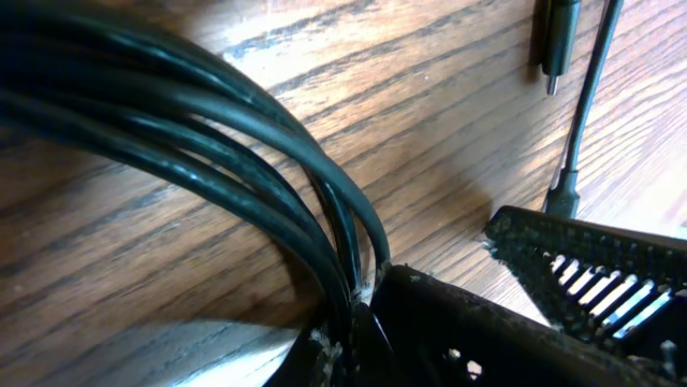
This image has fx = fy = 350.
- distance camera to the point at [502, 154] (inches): 4.7
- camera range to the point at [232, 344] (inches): 3.1
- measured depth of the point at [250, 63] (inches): 2.2
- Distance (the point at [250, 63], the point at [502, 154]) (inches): 3.7
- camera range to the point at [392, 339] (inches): 3.4
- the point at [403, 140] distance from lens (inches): 3.4
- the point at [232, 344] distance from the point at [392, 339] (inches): 1.5
